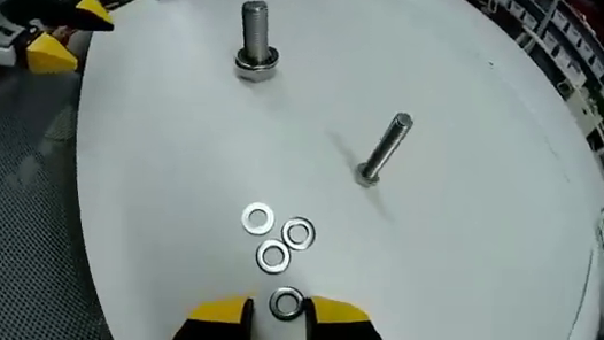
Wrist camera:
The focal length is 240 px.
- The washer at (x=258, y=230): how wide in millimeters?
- 19 millimetres
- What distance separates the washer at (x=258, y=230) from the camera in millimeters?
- 141 millimetres
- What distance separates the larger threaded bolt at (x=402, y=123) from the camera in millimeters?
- 99 millimetres
